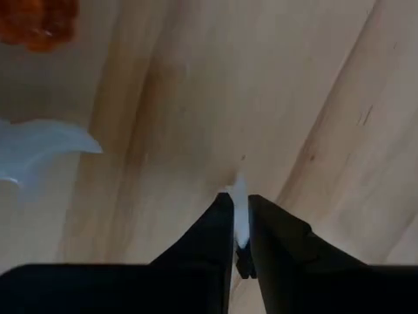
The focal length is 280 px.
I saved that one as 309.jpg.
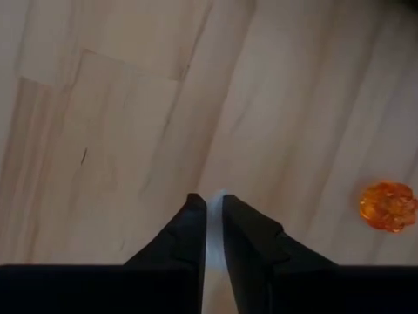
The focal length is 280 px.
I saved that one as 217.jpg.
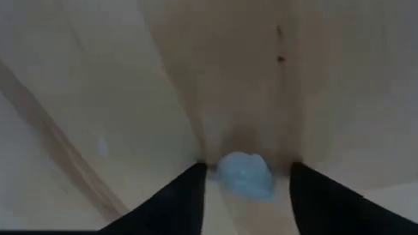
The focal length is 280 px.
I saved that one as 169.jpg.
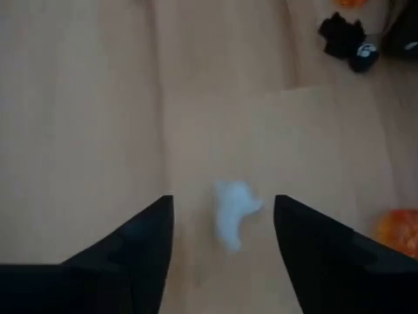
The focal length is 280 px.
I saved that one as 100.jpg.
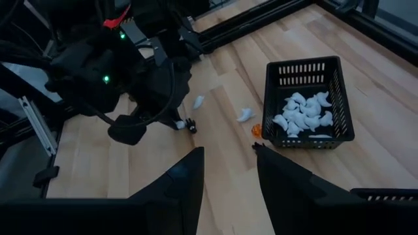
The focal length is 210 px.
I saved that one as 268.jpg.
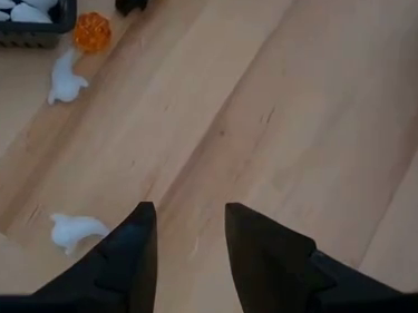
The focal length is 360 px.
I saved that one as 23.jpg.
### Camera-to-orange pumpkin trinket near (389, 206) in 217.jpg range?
13 cm

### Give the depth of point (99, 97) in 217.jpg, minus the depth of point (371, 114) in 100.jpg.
-3 cm

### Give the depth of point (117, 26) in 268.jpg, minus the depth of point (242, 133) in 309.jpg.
14 cm

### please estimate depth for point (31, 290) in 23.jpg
19 cm

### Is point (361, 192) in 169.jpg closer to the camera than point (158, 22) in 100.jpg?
Yep

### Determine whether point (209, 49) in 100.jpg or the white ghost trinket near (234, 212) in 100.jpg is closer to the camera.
The white ghost trinket near (234, 212) in 100.jpg

